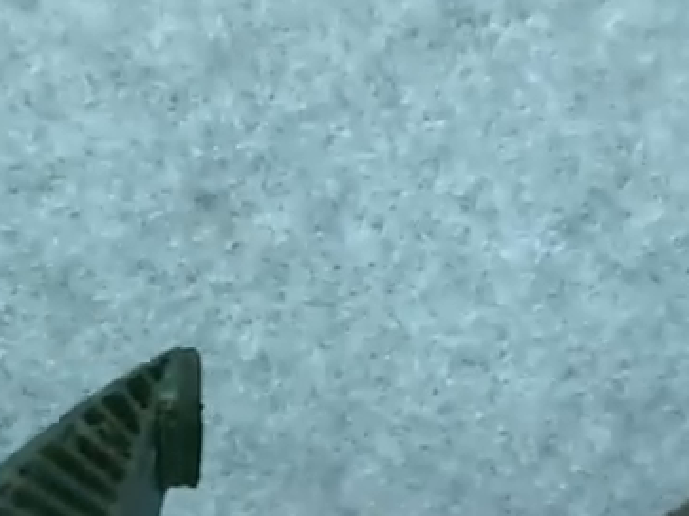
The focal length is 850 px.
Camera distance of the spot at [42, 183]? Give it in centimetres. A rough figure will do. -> 15 centimetres
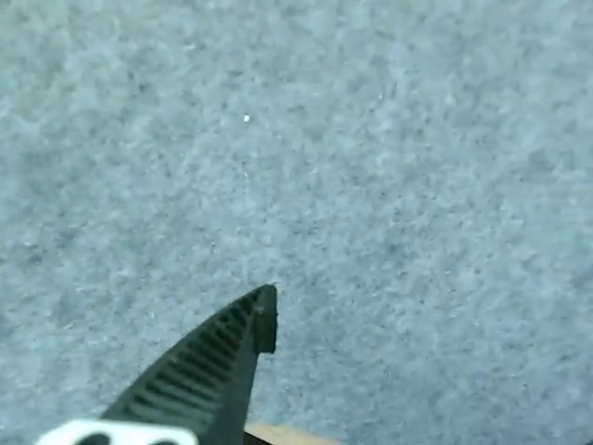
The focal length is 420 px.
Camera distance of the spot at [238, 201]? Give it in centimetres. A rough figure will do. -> 14 centimetres
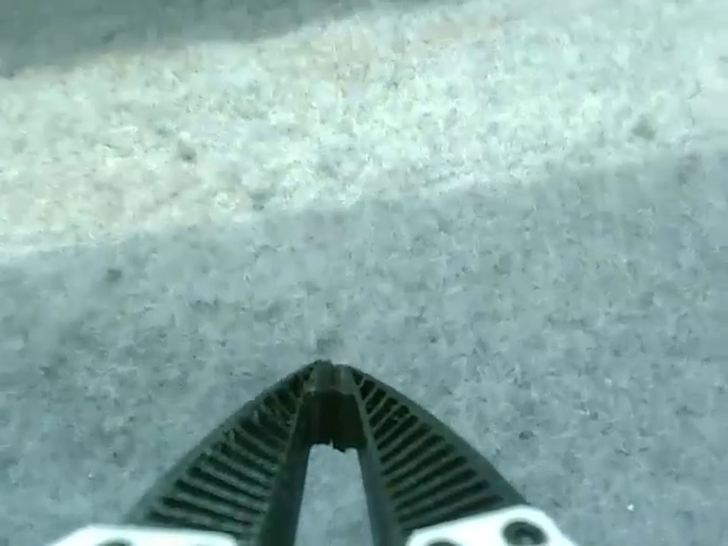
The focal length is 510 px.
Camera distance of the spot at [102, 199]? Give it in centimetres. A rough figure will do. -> 18 centimetres
